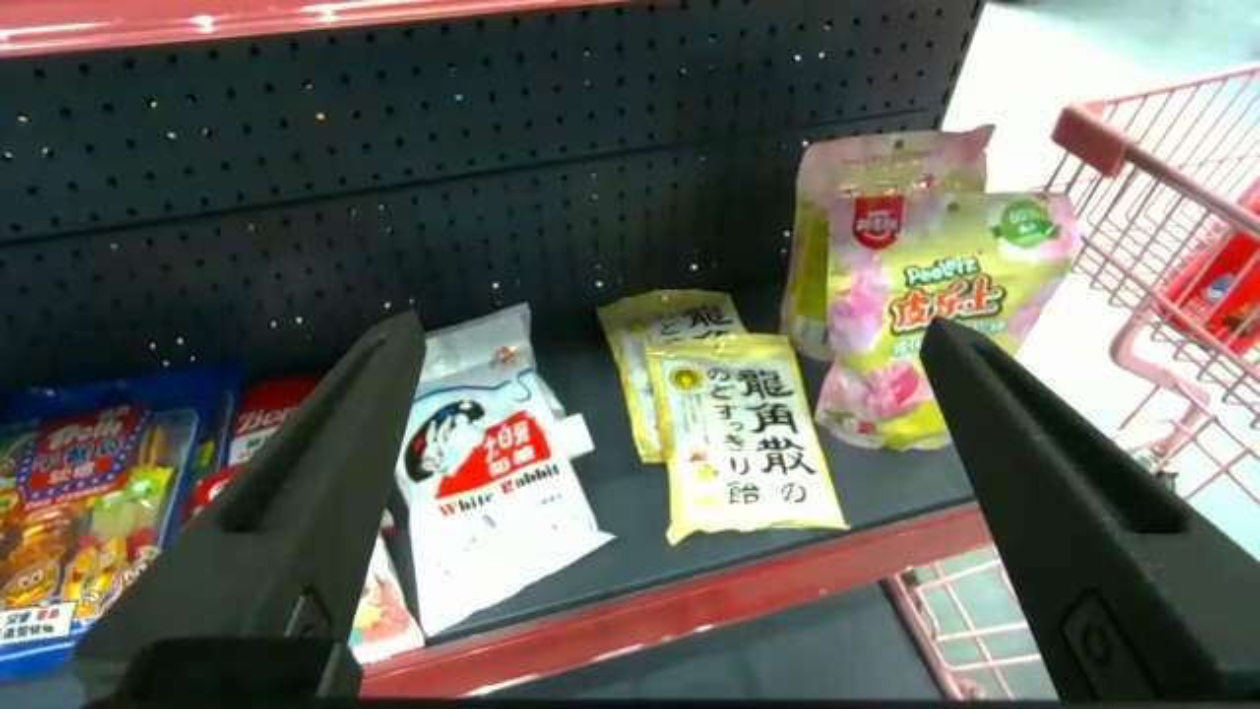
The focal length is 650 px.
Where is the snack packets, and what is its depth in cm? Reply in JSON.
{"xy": [733, 410], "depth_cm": 52.7}
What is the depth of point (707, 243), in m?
0.624
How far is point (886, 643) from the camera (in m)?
0.815
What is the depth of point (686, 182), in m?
0.574
